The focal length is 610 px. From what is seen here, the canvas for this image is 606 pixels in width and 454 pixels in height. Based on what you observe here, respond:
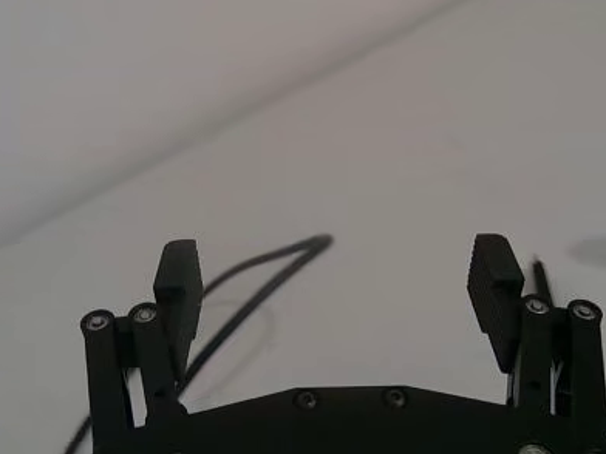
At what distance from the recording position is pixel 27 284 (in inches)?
16.91

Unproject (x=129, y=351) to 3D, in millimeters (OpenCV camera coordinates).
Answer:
(-41, 29, 144)

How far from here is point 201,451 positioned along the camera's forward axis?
0.10m

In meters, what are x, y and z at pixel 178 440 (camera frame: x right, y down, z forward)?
(-0.022, 0.037, 0.106)

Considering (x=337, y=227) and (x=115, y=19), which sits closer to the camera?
(x=337, y=227)

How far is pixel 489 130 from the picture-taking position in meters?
0.42

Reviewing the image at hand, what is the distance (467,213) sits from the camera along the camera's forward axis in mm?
365

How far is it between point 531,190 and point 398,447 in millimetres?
295

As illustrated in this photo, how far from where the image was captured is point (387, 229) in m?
0.38

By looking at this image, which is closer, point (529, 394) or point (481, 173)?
point (529, 394)

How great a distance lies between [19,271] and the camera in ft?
1.46

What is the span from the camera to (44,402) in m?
0.34

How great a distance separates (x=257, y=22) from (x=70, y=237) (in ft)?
0.74

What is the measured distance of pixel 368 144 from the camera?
45.1 cm

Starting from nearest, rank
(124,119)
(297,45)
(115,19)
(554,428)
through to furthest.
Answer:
(554,428) < (115,19) < (124,119) < (297,45)

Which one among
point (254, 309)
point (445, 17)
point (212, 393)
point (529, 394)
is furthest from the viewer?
point (445, 17)

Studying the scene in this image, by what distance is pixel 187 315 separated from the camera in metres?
0.15

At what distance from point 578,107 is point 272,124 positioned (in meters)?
0.24

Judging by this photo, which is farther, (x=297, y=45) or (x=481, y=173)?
(x=297, y=45)

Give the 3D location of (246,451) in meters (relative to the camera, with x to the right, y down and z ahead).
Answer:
(-0.010, 0.038, 0.104)

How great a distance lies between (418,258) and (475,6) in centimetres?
34.9

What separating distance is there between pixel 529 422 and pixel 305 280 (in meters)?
0.26

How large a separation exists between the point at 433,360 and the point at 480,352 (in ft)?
0.07
